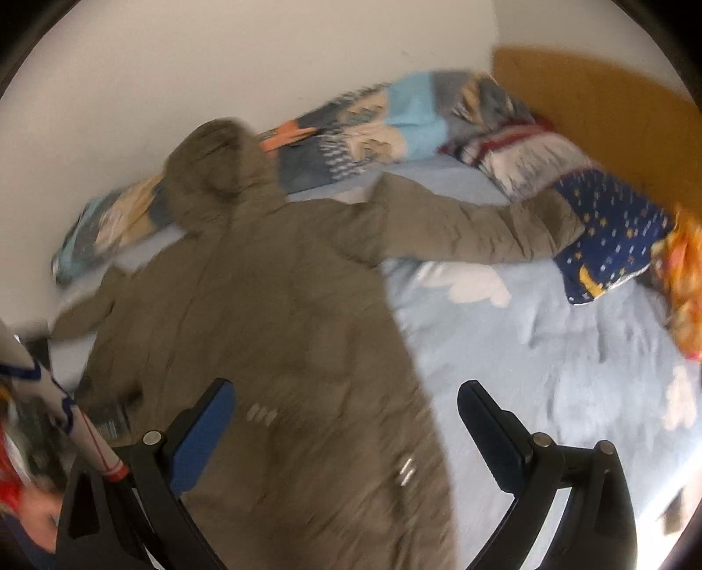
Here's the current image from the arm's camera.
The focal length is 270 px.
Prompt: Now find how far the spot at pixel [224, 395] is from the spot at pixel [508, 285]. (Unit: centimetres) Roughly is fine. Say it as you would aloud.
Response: thirty-five centimetres

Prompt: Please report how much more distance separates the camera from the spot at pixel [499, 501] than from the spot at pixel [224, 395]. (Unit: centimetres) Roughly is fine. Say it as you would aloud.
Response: six centimetres

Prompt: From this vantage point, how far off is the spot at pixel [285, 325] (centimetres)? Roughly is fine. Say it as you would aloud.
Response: twenty-eight centimetres

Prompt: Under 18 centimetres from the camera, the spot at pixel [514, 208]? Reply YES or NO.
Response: NO

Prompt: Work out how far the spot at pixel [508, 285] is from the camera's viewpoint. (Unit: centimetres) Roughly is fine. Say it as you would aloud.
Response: thirty-two centimetres

